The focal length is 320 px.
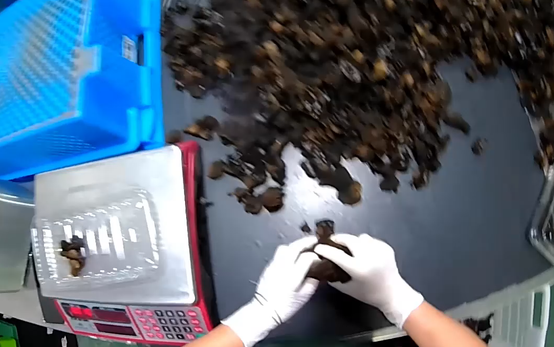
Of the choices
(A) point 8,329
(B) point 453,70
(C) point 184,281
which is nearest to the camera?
(C) point 184,281

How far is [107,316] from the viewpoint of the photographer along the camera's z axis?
434mm

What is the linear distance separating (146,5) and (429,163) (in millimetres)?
609

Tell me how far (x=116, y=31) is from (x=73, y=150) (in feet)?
0.777

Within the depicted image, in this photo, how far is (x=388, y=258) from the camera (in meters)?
0.412

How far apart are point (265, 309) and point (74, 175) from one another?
35.3 cm

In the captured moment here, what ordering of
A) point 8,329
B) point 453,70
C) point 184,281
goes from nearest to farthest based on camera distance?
point 184,281
point 453,70
point 8,329

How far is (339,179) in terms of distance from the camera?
483 mm

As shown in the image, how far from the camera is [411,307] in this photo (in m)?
0.391

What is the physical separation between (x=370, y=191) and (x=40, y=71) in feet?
1.905

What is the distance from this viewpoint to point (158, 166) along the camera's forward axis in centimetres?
42.4

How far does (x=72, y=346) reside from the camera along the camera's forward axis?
45.49 inches

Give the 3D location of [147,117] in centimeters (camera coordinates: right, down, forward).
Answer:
(-22.8, -9.7, 53.1)

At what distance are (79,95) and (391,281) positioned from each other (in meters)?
0.515

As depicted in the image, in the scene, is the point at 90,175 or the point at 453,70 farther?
the point at 453,70

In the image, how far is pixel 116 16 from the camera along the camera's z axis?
49.5 cm

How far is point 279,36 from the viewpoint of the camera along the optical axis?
1.540 ft

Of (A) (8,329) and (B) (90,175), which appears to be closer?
(B) (90,175)

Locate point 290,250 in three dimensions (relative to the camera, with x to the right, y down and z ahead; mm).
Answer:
(20, 107, 441)

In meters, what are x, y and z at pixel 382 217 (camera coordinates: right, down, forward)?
(0.165, 0.069, 0.479)

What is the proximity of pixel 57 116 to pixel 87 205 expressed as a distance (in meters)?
0.146

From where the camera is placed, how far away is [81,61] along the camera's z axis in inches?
15.99

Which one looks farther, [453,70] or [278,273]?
[453,70]
